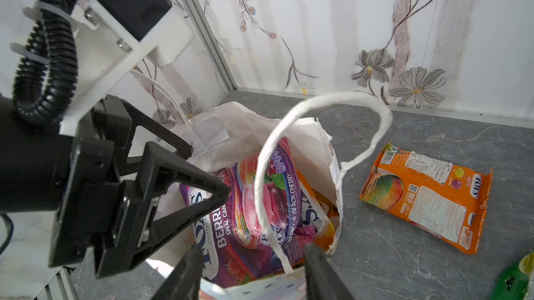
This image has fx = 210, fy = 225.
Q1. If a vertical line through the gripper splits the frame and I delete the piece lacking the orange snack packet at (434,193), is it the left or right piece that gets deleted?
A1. Left.

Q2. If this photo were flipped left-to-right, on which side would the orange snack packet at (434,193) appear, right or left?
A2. Left.

